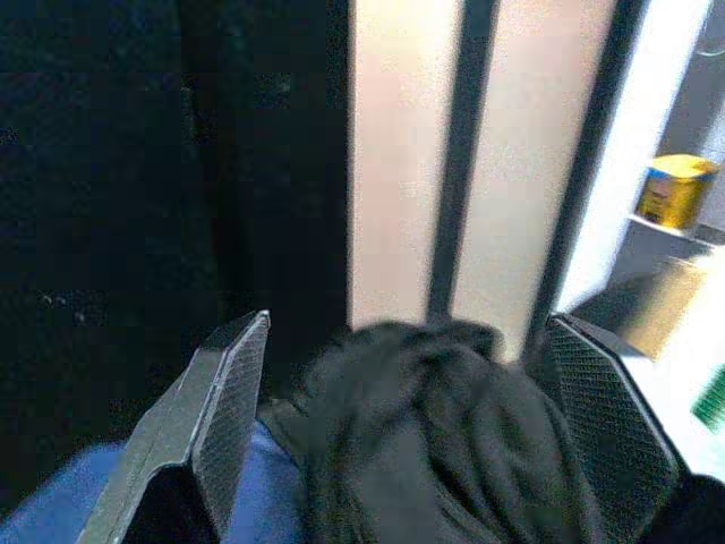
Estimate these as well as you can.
### Is point column 598, row 40 more distant from the camera than 1000mm? Return a boolean.
false

### the camera and point column 387, row 357 more than 330mm apart? Return a boolean.
false

### Depth estimate for the black garment at column 442, row 431, please.
172mm

### Which has the larger depth value, point column 588, row 96 or point column 576, row 279?
point column 576, row 279

### What's the depth of point column 563, row 109 in this frame?
819mm

